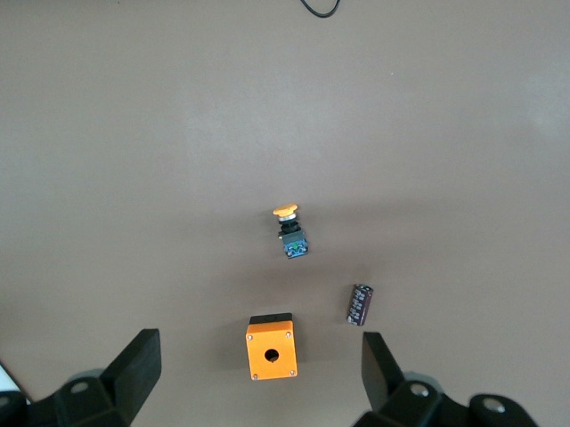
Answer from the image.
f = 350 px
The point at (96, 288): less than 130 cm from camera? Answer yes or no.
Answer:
yes
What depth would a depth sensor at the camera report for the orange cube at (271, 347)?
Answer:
About 52.3 cm from the camera.
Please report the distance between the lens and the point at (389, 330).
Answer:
The depth is 58.3 cm.
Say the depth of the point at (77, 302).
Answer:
Somewhere near 57.6 cm.
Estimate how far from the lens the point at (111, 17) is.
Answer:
Estimated at 51.1 cm.
